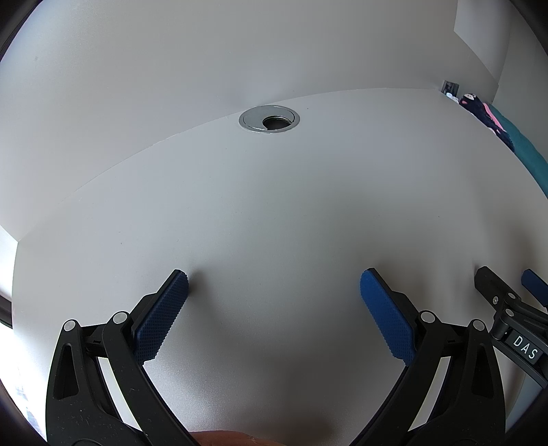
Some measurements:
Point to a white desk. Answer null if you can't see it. (274, 213)
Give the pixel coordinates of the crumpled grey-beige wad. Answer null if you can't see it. null
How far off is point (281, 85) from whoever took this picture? About 21.9 cm.
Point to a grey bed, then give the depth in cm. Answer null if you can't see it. null
